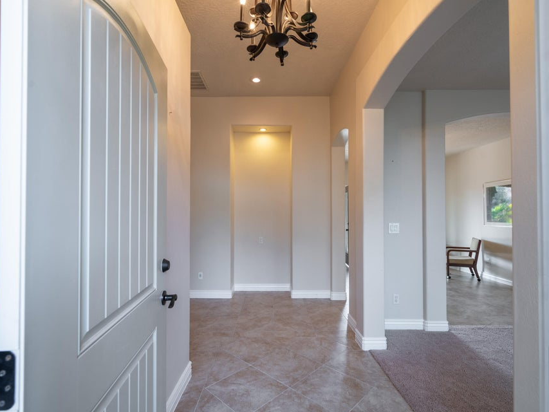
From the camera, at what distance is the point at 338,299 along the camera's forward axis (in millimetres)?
4066

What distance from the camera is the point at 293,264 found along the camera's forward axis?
4.21m

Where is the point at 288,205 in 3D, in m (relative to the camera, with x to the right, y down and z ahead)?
(0.25, -0.01, 4.75)

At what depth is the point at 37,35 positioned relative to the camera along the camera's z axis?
48 cm

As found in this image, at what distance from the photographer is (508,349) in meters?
2.68

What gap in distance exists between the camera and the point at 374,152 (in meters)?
2.61

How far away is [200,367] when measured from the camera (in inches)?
90.1

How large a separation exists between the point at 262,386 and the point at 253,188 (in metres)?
3.20

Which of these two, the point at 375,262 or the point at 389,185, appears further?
the point at 389,185

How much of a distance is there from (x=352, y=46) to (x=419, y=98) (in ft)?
3.52

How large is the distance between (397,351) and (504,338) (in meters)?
1.35

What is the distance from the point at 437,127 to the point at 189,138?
279 centimetres

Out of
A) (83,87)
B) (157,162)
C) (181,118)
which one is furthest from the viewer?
(181,118)

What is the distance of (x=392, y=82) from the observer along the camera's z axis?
2249 mm

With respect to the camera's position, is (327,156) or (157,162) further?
(327,156)

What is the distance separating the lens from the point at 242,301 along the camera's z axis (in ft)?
13.4

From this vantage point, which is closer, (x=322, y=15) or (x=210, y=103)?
(x=322, y=15)

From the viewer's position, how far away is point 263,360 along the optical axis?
2.43 metres

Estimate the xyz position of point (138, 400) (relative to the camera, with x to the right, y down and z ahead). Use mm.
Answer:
(-485, 693, 959)

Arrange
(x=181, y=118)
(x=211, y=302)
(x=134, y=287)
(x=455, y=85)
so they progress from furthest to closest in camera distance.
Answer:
1. (x=211, y=302)
2. (x=455, y=85)
3. (x=181, y=118)
4. (x=134, y=287)

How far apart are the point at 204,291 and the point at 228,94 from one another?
3.03 meters

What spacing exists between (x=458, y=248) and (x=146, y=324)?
6.63 metres

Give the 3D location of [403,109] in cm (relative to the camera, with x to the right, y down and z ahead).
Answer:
(154, -115, 326)
